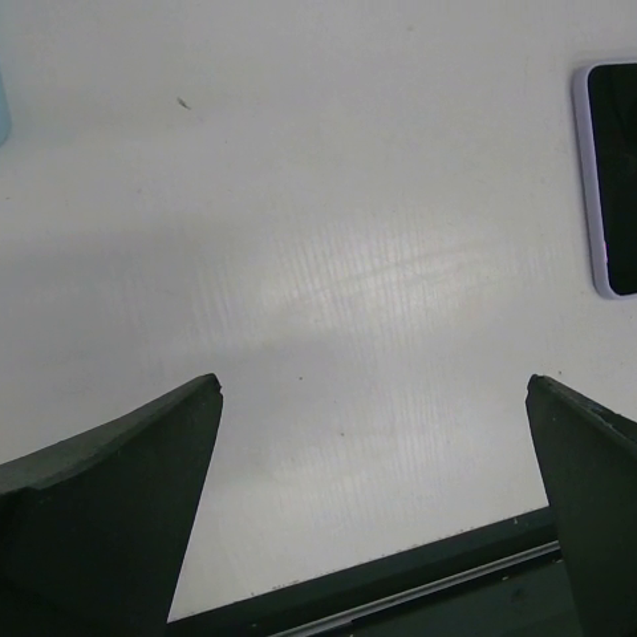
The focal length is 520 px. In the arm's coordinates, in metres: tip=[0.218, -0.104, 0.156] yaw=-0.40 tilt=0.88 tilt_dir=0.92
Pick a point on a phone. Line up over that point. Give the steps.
Phone: pixel (624, 100)
Spot straight below the gripper: (302, 346)
Error right in the picture ≈ 0.200 m
Error up in the picture ≈ 0.150 m
Picture right, in the arm's axes = (cos(yaw), sin(yaw)) = (cos(-0.40), sin(-0.40)) = (0.921, -0.389)
Picture up, in the arm's axes = (-sin(yaw), cos(yaw)) = (0.389, 0.921)
Move = error right × picture right + error up × picture up = 0.200 × (0.921, -0.389) + 0.150 × (0.389, 0.921) = (0.243, 0.060) m
Target = tip + move = (0.218, -0.104) + (0.243, 0.060) = (0.461, -0.044) m
Distance to move = √(0.243² + 0.060²) = 0.250 m
Already lined up (within 0.02 m)? 0.250 ≥ 0.02, so no
